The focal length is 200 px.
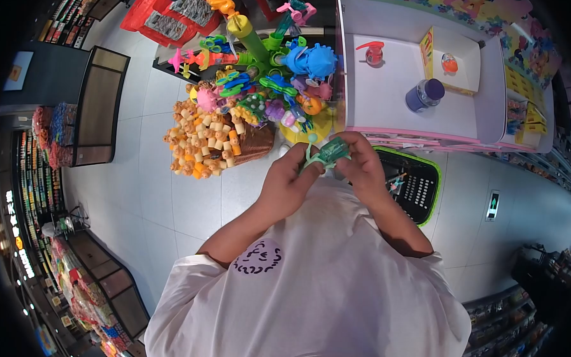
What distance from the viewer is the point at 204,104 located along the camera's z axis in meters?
0.363

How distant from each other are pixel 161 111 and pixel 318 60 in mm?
1928

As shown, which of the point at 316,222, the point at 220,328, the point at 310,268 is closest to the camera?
the point at 220,328

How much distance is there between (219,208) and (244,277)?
1.448 metres

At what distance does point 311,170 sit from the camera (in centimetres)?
27.8

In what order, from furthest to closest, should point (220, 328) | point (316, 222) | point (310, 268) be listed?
point (316, 222)
point (310, 268)
point (220, 328)

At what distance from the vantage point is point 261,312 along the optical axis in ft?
0.582

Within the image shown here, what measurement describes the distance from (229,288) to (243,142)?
0.713 m

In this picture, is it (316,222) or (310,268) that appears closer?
(310,268)

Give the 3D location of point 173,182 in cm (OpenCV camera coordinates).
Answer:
(-105.2, 4.1, 163.4)

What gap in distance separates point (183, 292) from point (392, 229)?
379 mm

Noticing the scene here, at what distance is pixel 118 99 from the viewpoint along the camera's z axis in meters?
1.736

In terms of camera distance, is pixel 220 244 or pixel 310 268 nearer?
pixel 310 268

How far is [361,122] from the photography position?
1.464 feet

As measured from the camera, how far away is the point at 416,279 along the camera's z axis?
0.202 m

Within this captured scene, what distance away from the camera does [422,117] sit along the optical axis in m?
0.404

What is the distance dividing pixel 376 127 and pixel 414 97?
5.08 inches

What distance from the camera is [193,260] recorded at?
334 millimetres

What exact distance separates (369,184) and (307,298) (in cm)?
18.2

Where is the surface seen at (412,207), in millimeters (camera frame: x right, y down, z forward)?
(779, 180, 1015)

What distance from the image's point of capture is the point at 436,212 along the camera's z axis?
1.166m

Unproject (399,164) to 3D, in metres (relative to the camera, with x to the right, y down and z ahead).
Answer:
(0.780, -0.097, 1.185)
